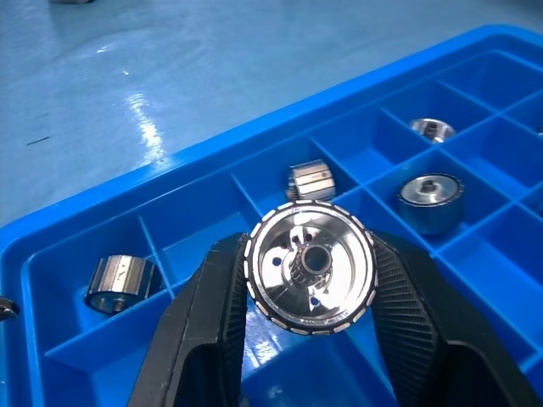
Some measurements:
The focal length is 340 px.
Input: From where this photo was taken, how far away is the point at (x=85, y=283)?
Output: 17.7 centimeters.
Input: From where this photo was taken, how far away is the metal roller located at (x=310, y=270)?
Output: 8.7 centimeters.
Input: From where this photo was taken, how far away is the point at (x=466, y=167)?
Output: 18.4 centimeters.
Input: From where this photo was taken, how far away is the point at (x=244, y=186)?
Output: 19.7 centimeters.
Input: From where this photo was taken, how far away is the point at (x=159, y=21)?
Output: 40.7 centimeters.
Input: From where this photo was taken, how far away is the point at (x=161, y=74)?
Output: 33.7 centimeters.
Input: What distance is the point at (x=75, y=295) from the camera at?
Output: 17.3 centimeters.
